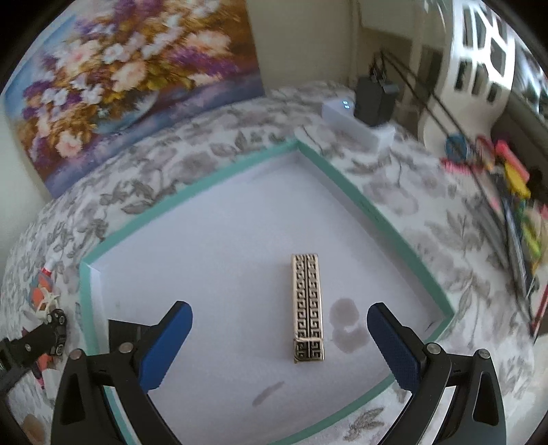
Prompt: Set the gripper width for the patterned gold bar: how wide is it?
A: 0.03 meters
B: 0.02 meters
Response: B

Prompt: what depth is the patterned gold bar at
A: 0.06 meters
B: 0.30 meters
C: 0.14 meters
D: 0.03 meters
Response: C

